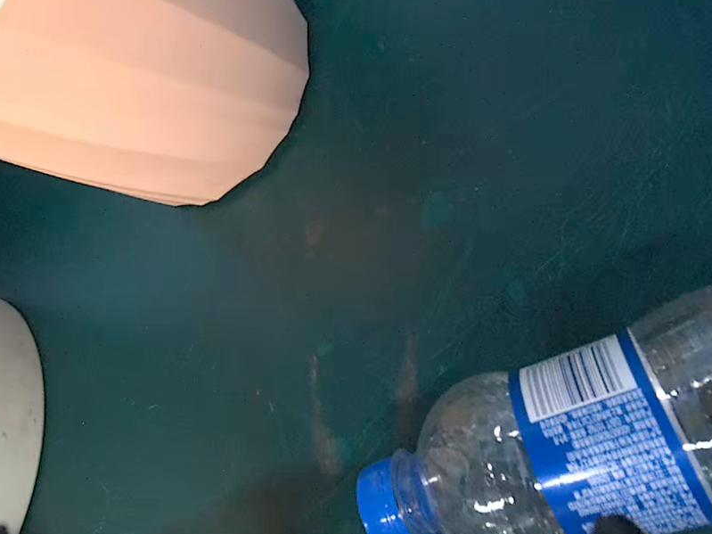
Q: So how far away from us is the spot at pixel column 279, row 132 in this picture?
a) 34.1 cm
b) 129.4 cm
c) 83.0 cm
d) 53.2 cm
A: a)
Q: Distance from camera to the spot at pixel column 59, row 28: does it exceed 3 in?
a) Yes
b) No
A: a)
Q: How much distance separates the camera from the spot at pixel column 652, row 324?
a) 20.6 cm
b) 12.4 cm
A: a)
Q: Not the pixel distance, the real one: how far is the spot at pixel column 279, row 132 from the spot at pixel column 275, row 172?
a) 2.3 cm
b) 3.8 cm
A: a)
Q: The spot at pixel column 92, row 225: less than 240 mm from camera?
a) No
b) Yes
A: a)
